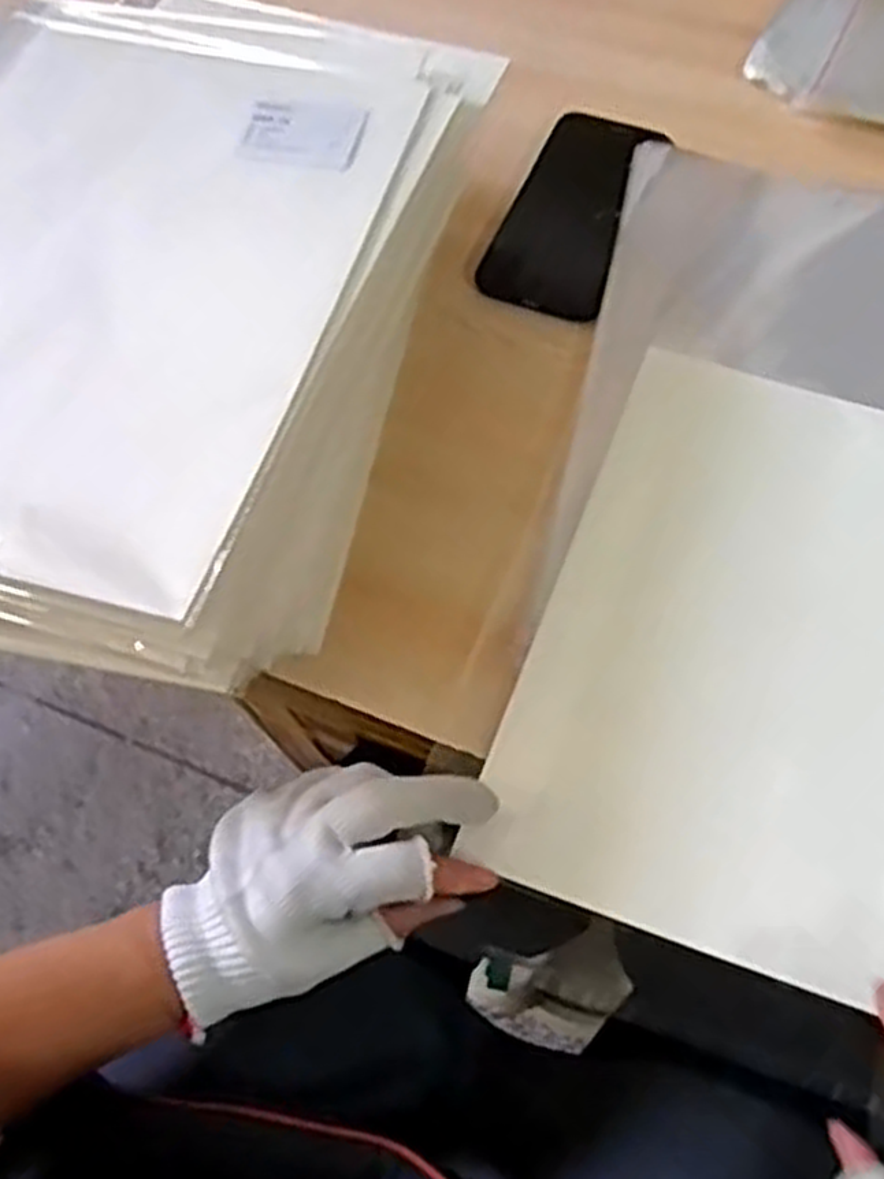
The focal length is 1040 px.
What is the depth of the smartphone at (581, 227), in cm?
61.9
